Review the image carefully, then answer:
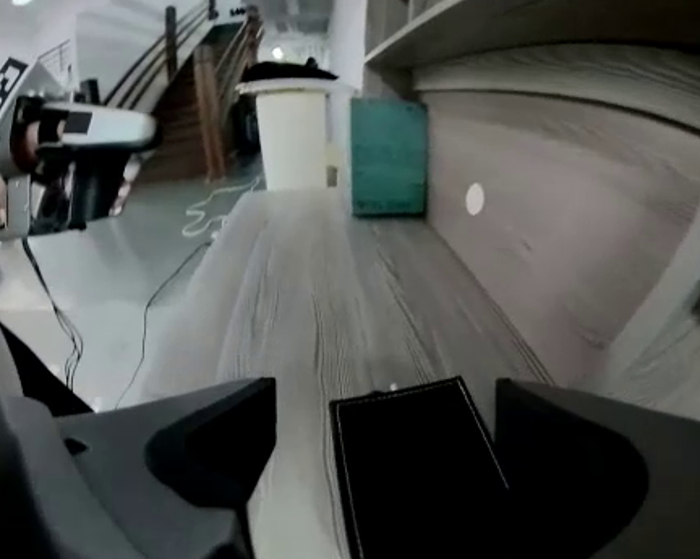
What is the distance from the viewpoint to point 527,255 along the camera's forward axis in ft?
0.789

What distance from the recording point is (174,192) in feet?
6.828

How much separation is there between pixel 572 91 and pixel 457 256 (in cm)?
30.1

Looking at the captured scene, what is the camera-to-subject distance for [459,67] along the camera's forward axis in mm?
278

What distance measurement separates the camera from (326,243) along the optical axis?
0.437 m

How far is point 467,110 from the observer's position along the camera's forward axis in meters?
0.303

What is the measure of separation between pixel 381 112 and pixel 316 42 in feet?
15.063

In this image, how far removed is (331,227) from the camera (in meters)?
0.484

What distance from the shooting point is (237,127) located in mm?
2936

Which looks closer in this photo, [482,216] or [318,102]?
[482,216]

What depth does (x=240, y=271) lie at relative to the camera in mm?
375

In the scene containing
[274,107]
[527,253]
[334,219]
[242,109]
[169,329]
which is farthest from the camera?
[242,109]

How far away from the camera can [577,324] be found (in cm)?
17.7

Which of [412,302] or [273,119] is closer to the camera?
[412,302]

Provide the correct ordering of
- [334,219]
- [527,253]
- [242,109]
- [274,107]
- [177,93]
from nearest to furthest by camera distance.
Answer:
[527,253] → [334,219] → [274,107] → [177,93] → [242,109]

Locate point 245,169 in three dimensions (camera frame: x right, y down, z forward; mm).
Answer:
(-1201, -1223, 2529)

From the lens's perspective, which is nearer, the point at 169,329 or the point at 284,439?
the point at 284,439

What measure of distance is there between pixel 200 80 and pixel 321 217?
2.293m

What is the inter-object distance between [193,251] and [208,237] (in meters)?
0.148

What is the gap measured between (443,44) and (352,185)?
0.303 m

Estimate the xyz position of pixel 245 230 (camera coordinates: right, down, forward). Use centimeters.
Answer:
(-21.4, -9.7, 47.8)

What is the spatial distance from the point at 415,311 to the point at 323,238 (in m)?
0.229

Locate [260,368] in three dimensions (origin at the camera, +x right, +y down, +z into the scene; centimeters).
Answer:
(-9.5, 9.4, 24.7)
